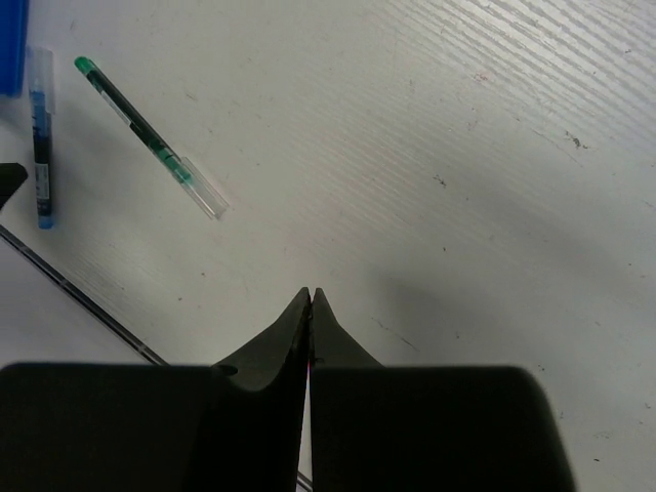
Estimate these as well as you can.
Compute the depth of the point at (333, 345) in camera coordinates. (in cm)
9.3
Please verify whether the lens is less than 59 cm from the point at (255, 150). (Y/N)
Y.
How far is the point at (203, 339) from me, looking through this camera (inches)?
12.3
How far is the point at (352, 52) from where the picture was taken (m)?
0.204
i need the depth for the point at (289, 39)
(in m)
0.215
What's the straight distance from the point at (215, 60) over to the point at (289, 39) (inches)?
2.0
